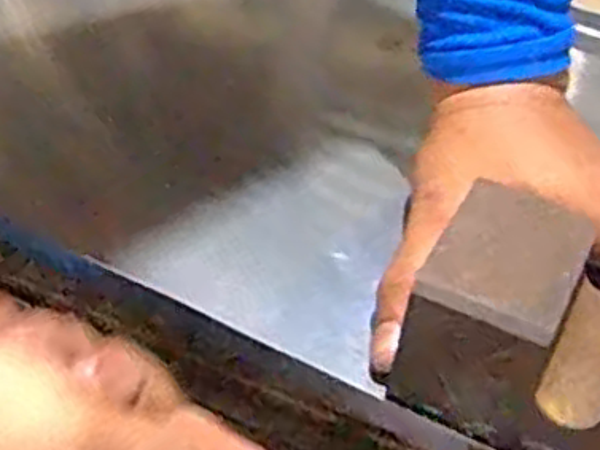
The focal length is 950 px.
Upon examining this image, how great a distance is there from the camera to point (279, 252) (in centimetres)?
63.1

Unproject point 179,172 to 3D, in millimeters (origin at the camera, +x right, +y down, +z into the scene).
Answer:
(-81, -35, 633)

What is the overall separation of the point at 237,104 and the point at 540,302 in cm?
38.2

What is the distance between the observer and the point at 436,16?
37.5 centimetres

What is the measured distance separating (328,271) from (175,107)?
14.8cm

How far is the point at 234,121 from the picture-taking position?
2.057 ft

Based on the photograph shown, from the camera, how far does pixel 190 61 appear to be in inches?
24.49

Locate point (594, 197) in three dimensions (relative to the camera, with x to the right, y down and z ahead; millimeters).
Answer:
(105, -10, 339)

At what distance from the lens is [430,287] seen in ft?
0.901

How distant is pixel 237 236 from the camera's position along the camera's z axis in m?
0.632

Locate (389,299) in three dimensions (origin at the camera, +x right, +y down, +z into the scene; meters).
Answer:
(0.032, 0.027, 0.338)

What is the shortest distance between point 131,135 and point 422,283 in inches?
15.56

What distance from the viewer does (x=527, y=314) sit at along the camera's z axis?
27.2 centimetres

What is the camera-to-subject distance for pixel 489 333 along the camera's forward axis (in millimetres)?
268

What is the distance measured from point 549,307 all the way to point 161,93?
40.5cm

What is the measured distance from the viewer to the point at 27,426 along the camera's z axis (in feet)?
0.701
